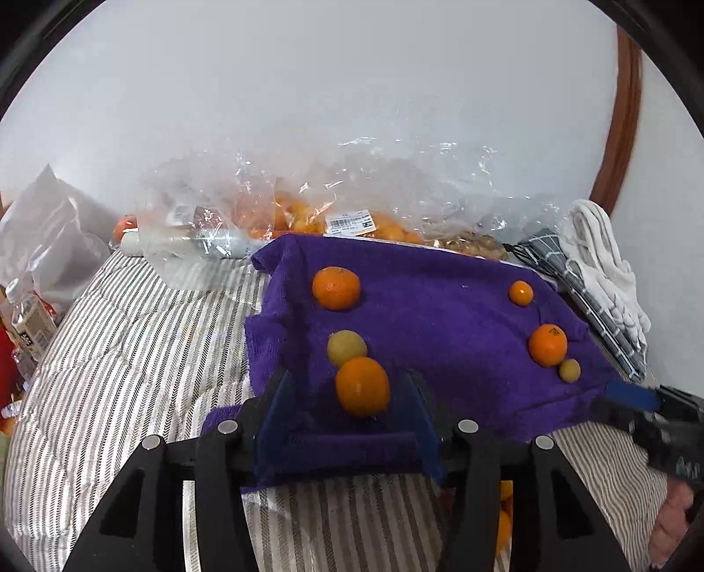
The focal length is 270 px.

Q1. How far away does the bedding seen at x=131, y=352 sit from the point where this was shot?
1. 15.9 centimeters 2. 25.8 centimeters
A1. 1

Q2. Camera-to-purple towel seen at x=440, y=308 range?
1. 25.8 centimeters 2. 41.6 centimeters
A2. 1

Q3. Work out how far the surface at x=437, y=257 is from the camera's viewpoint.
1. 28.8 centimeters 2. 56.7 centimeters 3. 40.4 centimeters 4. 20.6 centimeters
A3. 1

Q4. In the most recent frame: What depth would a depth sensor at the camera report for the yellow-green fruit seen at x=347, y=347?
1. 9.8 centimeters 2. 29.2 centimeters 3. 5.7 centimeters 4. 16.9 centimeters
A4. 4

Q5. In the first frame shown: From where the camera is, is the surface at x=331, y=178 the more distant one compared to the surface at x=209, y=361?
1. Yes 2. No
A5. 1

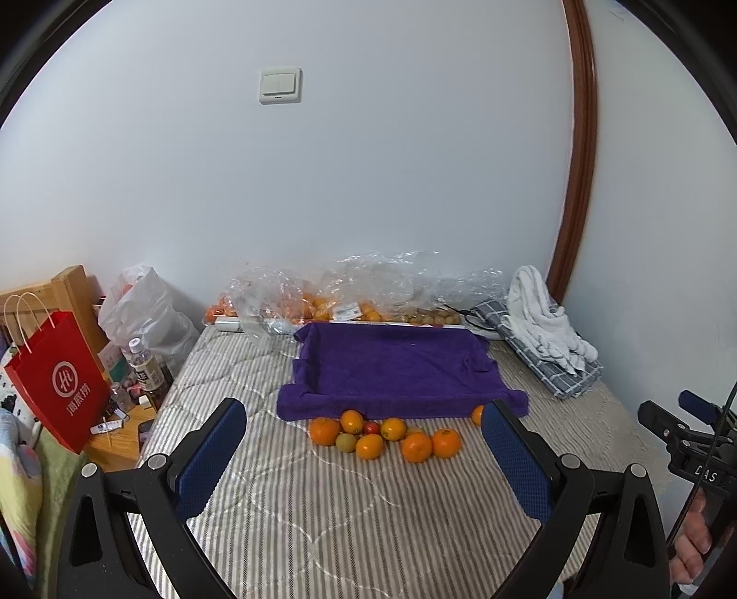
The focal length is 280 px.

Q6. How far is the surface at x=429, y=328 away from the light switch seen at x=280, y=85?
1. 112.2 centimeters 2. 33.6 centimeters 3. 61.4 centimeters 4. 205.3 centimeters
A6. 3

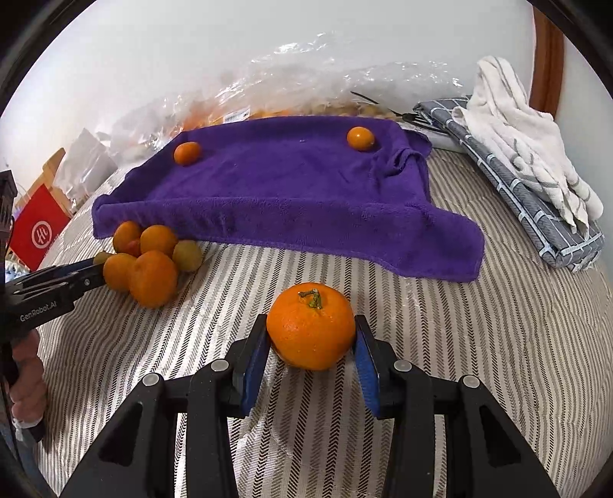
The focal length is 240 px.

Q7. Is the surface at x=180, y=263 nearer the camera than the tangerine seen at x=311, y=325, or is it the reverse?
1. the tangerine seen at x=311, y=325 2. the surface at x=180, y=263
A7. 1

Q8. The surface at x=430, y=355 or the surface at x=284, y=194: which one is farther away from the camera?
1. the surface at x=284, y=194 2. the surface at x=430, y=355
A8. 1

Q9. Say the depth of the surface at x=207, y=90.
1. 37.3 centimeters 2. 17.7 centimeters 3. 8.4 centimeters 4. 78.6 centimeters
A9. 1

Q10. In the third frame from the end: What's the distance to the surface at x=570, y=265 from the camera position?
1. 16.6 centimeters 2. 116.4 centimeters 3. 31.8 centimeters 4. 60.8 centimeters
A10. 3

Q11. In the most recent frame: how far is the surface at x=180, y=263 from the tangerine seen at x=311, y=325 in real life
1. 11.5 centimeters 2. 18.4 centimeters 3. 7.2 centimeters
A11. 1

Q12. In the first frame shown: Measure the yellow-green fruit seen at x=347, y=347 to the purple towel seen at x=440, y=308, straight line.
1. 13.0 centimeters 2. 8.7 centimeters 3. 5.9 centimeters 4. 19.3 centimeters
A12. 1

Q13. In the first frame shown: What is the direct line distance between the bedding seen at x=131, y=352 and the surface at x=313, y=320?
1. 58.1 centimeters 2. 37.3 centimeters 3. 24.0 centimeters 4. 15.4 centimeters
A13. 4

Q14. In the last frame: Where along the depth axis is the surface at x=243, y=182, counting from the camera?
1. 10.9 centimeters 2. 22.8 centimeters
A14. 2

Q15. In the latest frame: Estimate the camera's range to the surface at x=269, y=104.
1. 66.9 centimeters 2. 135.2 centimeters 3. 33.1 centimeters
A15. 3

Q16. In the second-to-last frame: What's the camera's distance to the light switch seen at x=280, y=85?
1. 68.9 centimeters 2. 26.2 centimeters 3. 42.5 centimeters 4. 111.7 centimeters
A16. 3

